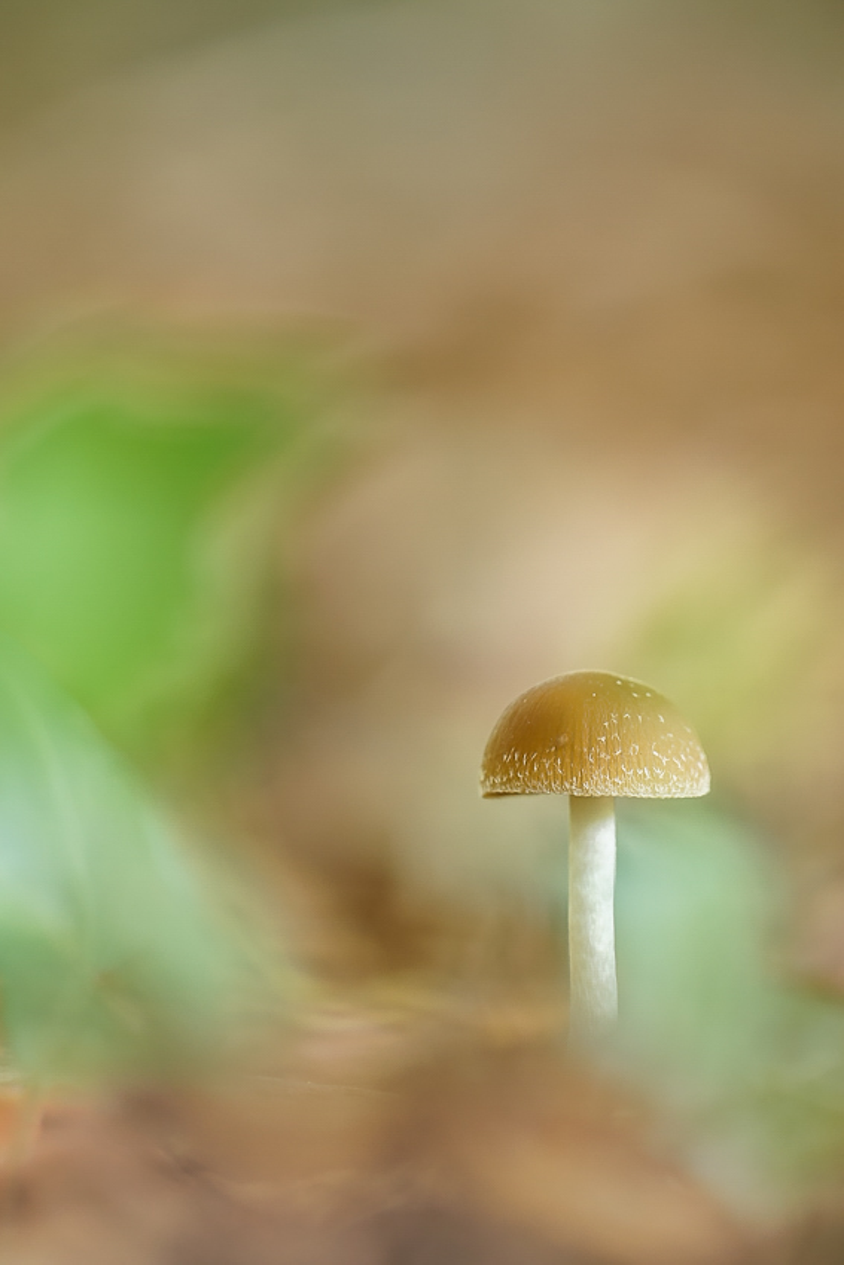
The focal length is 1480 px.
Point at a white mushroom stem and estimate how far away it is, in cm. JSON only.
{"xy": [590, 920], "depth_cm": 16.3}
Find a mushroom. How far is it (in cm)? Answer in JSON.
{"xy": [591, 773], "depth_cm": 15.4}
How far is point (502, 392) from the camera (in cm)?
18.4
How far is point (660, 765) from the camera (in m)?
0.155
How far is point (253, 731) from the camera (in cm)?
17.4
